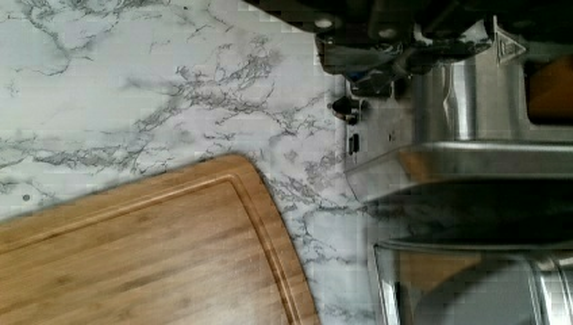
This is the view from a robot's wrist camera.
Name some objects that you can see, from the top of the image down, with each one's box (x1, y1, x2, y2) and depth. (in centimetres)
wooden cutting board: [0, 156, 319, 325], 37.0 cm
shiny metal container: [369, 240, 573, 325], 28.9 cm

